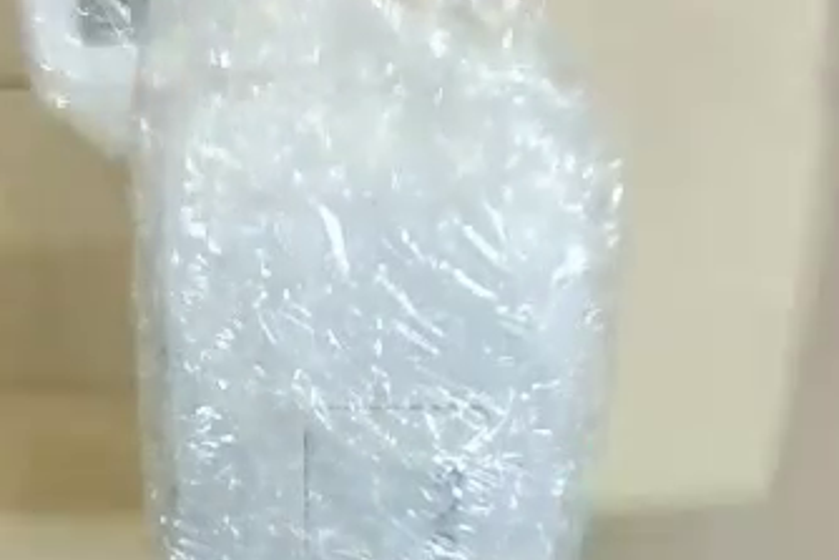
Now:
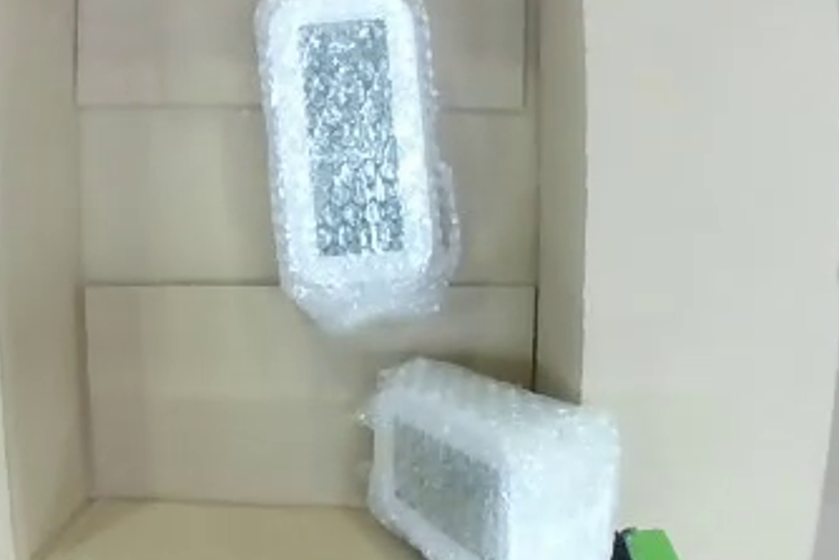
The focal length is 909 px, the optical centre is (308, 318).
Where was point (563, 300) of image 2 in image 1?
hidden
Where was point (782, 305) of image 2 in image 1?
[741, 129]
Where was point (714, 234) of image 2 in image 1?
[654, 22]
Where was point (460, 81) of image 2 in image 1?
out of view
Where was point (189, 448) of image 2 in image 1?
out of view
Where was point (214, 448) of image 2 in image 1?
out of view
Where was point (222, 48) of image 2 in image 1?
out of view
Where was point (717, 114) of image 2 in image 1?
out of view
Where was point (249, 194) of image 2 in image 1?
out of view
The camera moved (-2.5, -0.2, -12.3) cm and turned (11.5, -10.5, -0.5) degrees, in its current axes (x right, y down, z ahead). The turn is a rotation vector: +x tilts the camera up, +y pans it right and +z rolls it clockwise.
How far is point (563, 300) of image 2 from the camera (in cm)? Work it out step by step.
Match in image 1: hidden, so can't triangulate
Depth: about 40.3 cm
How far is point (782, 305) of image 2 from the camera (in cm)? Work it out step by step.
Match in image 1: (741, 129)
Lens distortion: too large to triangulate
Depth: about 35.5 cm
